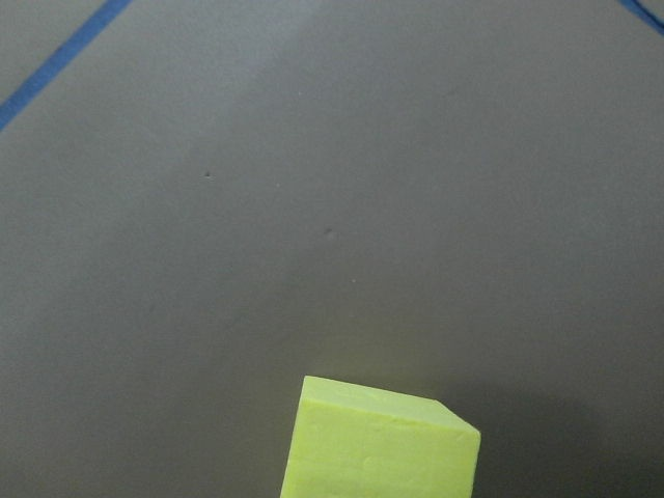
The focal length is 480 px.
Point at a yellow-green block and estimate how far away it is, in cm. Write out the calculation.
Pixel: (365, 441)
Opposite edges: (293, 436), (473, 470)
Apparent size = sqrt((473 - 293)**2 + (470 - 436)**2) = 183 px
True size ~ 6.0 cm
Distance = focal length * true size / apparent size = 480 * 6.0 / 183 = 15.7 cm
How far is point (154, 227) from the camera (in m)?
0.228
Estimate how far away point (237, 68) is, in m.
0.239
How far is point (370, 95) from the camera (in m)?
0.238
